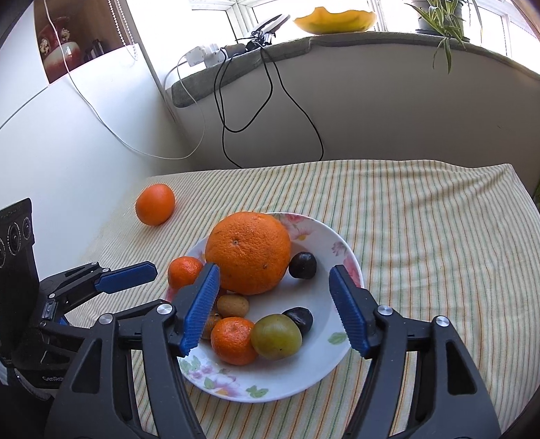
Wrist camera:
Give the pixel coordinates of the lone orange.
(156,203)
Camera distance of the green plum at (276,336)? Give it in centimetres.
That's 11.7 cm.
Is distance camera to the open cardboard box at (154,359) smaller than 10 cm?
I'd need a view that shows the open cardboard box, and this one doesn't.
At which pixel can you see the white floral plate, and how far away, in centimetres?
(344,250), 16.3 cm
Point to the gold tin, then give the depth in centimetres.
I don't see the gold tin anywhere in the frame.
